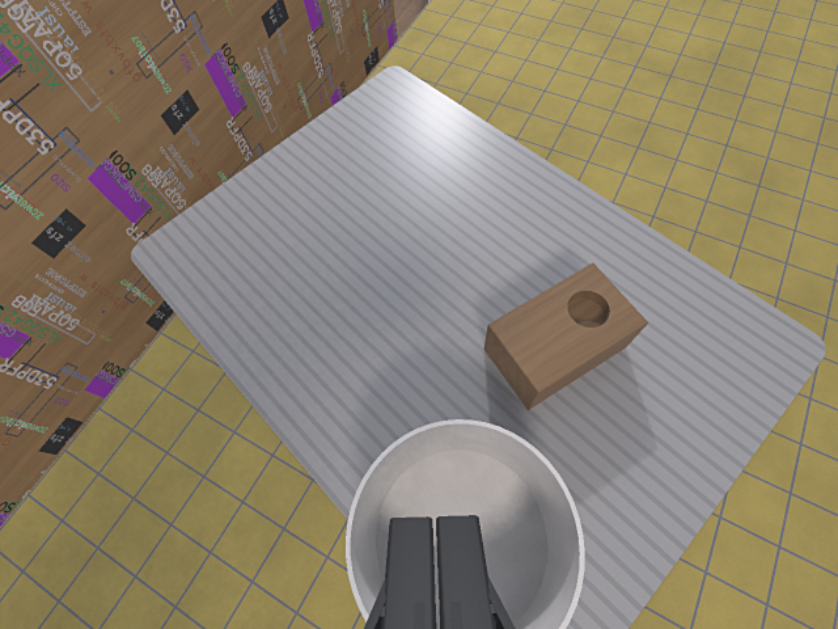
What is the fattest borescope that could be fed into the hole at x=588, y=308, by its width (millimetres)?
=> 26
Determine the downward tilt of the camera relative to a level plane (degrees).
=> 64
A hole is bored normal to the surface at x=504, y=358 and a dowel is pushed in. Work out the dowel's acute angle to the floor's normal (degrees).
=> 89
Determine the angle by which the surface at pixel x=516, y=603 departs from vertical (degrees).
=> 90
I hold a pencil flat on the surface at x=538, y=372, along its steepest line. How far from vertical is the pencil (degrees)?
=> 90
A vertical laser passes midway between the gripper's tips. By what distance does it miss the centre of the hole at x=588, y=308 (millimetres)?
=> 159
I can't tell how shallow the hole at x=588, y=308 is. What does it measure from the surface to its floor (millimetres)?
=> 11
